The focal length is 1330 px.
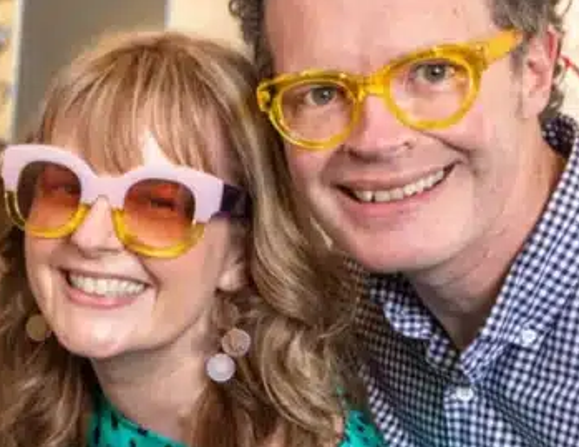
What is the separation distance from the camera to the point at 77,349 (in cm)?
127

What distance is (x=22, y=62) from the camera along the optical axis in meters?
2.51

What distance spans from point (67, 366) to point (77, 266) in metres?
0.23

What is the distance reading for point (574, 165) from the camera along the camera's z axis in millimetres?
1267

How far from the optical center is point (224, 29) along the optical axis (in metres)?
2.38

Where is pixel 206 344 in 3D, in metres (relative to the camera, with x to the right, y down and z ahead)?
(-0.09, 0.13, 1.39)

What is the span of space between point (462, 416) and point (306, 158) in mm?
294

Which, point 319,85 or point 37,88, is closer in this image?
point 319,85

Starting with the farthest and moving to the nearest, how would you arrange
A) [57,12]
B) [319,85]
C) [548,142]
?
[57,12], [548,142], [319,85]

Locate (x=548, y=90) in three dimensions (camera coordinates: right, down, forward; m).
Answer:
(0.26, -0.13, 1.33)

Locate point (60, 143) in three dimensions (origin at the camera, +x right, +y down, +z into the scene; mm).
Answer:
(-233, -81, 1338)

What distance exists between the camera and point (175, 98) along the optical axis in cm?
132

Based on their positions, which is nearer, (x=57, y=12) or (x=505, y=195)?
(x=505, y=195)

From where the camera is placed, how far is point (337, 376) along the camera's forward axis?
141 centimetres

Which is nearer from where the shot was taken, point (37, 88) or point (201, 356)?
point (201, 356)

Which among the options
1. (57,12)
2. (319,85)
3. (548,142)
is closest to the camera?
(319,85)

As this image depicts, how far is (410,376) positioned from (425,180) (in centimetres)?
26

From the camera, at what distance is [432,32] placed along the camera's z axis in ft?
3.87

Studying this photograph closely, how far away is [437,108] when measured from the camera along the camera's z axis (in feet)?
3.91

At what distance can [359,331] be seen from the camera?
1473 mm

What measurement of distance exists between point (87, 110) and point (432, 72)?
36cm

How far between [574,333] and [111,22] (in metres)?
1.34

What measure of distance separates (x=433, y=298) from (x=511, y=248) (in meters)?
0.10
